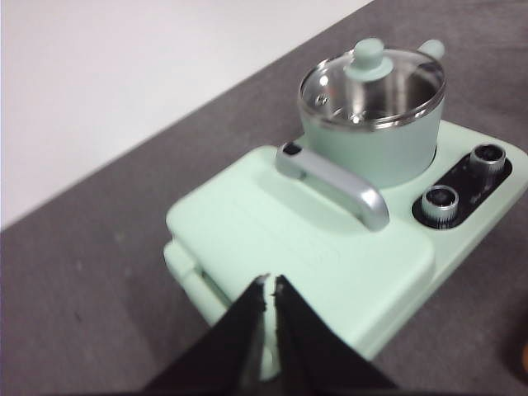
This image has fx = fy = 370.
from the fingertips, is the steamer seen at x=371, y=140 under 13 cm away
Return a boolean. false
How distant is the griddle cover seen at x=305, y=248 from the gripper fingertips? Roughly is fine. Reply in plain English. It's 23 cm.
